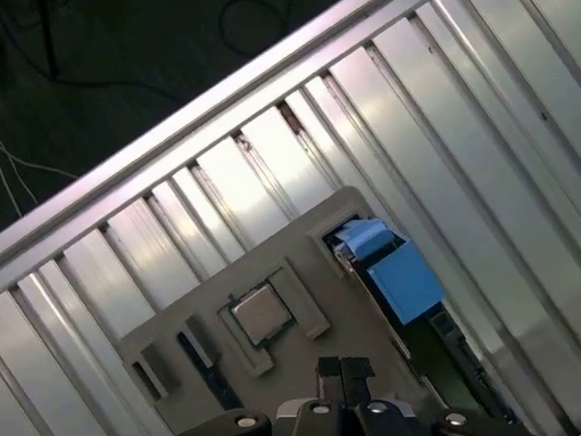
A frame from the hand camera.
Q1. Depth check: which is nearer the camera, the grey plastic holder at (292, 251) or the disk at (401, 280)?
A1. disk

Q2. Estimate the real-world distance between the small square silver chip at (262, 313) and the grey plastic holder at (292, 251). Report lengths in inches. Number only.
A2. 1.9

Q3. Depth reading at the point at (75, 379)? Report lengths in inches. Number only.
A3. 13.5

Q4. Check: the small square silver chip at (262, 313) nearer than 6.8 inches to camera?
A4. no

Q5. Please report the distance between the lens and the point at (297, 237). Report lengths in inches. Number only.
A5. 12.9

